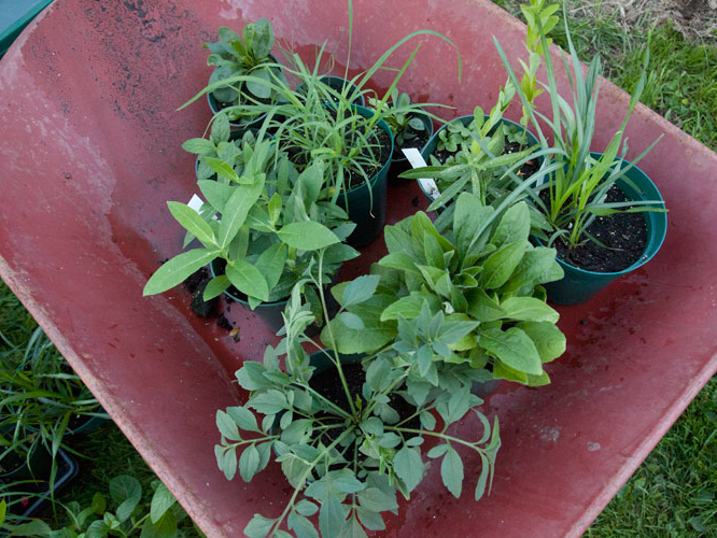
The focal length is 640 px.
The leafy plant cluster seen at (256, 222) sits 25.8 inches from the camera.
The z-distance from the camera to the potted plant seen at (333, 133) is 29.7 inches.
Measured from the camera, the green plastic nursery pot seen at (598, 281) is 29.2 inches away.
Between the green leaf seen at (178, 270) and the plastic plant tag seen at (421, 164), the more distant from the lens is the plastic plant tag.
